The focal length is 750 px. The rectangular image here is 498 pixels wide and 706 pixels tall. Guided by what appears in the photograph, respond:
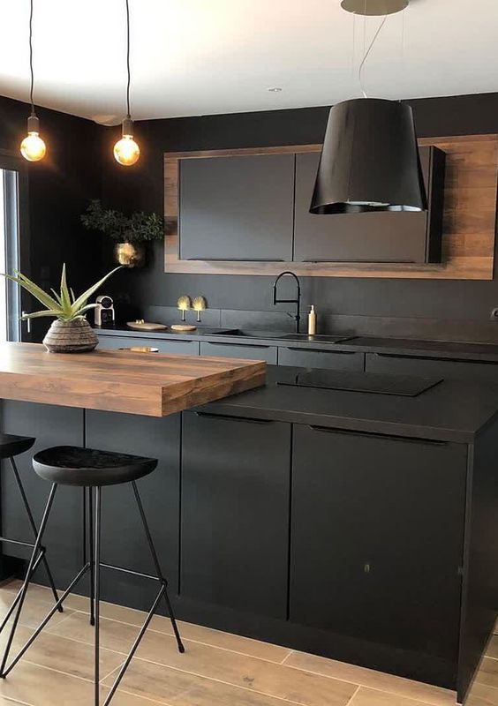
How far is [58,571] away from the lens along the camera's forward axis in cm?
333

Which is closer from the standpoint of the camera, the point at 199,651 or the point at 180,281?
the point at 199,651

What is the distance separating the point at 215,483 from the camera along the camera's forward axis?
293 cm

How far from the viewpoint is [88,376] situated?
2.74m

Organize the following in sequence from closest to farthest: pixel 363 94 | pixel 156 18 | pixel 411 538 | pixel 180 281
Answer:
pixel 411 538 < pixel 156 18 < pixel 363 94 < pixel 180 281

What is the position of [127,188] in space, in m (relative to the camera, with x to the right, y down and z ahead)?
(-0.99, -1.34, 6.16)

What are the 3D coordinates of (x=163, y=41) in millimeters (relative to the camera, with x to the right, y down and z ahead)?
(-435, -1588, 3852)

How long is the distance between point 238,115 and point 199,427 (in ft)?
11.3

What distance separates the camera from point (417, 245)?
4.81 m

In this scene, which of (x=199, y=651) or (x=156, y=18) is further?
(x=156, y=18)

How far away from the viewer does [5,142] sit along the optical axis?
17.1ft

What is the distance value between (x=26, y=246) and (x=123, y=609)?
3.16 metres

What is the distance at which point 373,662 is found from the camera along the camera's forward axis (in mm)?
2742

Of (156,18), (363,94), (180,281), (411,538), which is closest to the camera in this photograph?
(411,538)

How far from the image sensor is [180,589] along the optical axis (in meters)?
3.06

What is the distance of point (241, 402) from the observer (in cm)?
287

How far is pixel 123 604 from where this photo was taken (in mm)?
3246

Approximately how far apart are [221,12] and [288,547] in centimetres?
237

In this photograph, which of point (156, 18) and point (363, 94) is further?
point (363, 94)

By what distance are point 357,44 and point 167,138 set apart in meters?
2.44

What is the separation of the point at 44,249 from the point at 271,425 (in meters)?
3.48

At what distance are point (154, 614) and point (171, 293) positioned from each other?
3323mm

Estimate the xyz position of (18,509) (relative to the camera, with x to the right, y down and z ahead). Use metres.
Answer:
(-1.03, 0.70, 3.38)
